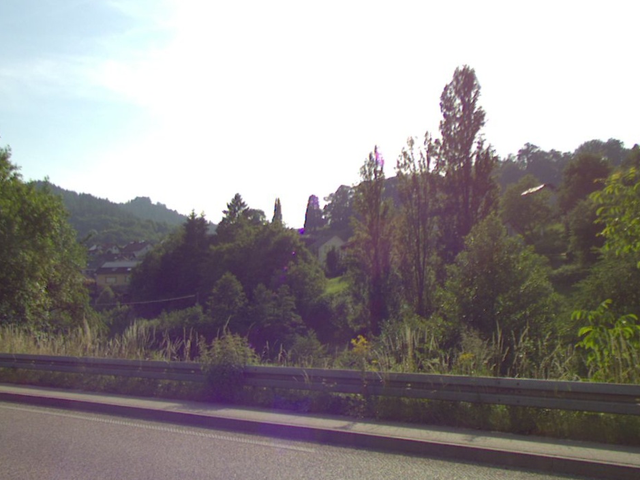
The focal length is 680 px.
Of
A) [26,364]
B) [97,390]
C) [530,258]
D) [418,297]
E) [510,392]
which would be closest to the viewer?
[510,392]

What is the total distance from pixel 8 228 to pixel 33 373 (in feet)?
36.7

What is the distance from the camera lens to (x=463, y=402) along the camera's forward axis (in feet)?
27.4

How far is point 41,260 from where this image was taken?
24.0 metres

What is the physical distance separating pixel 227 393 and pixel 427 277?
67.9m

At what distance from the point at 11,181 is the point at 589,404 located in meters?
22.6

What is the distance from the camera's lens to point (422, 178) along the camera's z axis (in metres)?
77.6

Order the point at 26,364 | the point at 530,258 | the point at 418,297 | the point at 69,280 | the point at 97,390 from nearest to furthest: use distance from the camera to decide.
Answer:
1. the point at 97,390
2. the point at 26,364
3. the point at 530,258
4. the point at 69,280
5. the point at 418,297

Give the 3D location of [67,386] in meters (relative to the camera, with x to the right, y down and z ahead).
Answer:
(-4.86, 2.73, 12.56)

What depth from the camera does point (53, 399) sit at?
10.5 meters

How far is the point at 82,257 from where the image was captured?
33875 millimetres

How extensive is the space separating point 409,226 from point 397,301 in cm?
821

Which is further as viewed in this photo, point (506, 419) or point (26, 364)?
point (26, 364)

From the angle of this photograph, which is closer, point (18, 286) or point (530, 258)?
point (18, 286)

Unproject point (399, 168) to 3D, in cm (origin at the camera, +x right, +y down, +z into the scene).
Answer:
(850, -740, 7626)

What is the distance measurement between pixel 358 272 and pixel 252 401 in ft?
232

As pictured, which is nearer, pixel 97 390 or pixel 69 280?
pixel 97 390

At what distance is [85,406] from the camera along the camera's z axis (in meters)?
9.60

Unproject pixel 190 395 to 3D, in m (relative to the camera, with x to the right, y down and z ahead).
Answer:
(-2.10, 2.44, 10.71)

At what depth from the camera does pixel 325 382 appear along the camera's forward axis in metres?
9.40

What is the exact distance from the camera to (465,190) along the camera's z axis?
71939 mm

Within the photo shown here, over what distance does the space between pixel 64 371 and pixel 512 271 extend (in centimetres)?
1984

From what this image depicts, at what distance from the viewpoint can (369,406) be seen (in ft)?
28.9
